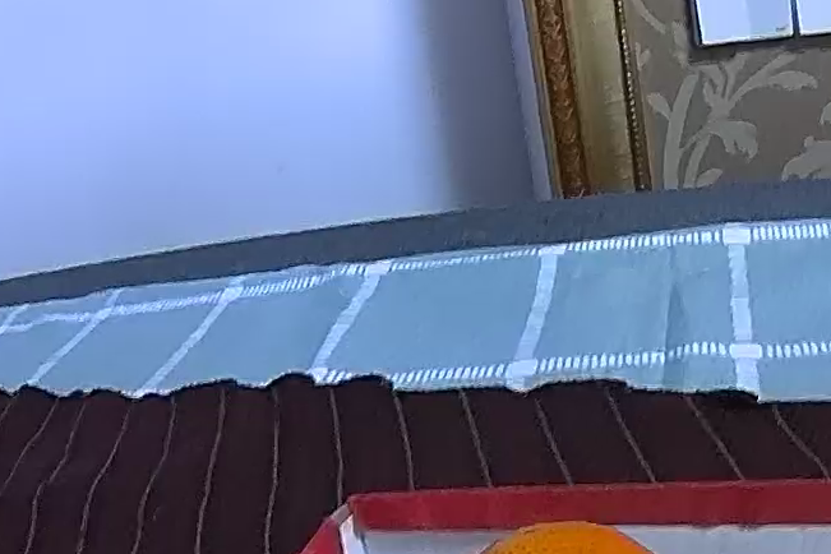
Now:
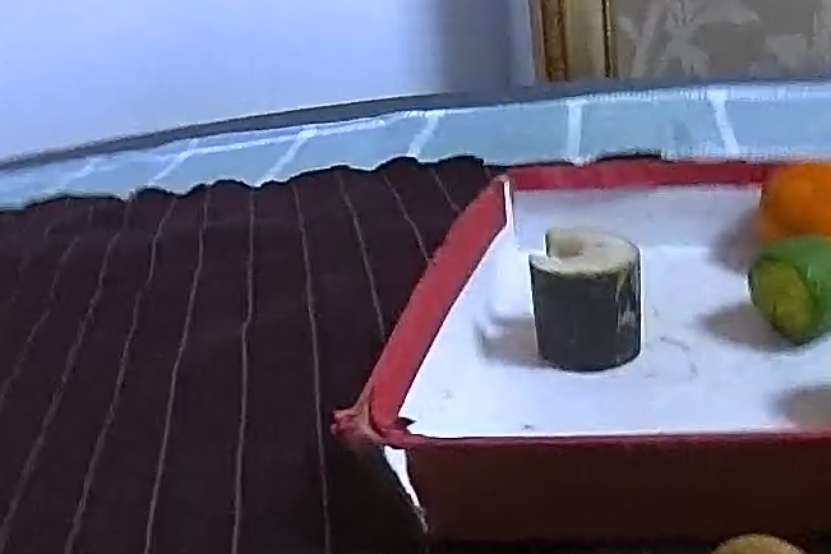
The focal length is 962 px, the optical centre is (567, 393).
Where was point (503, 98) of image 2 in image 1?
[468, 238]
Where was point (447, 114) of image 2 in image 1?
[393, 268]
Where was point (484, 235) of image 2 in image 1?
out of view
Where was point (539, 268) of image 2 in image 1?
out of view
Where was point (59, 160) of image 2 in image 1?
out of view
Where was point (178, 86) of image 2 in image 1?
[152, 186]
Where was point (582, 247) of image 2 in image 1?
out of view
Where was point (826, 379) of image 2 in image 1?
out of view
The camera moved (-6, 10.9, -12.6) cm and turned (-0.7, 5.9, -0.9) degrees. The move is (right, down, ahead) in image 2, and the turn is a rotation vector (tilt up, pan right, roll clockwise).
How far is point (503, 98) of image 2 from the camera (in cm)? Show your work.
Match in image 1: (468, 238)
Lens distortion: too large to triangulate
Estimated depth ~ 63.4 cm
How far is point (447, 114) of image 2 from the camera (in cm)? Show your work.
Match in image 1: (393, 268)
Lens distortion: too large to triangulate
Estimated depth ~ 60.0 cm
